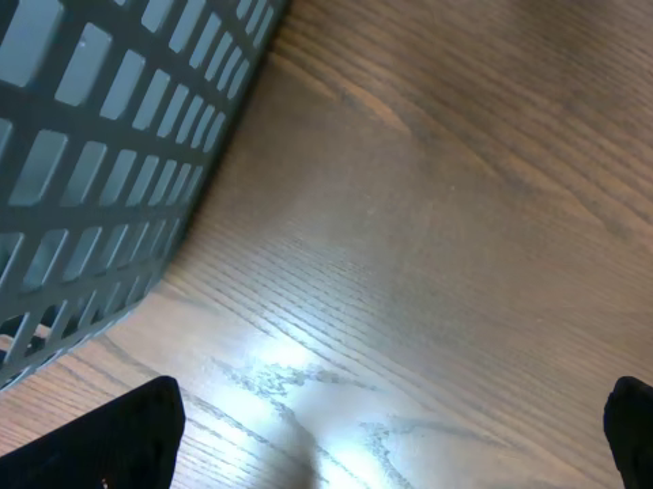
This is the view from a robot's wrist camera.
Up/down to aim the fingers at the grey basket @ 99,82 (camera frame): Up
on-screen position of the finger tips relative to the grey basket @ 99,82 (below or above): Below
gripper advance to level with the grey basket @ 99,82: 9cm
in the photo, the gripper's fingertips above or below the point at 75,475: Above
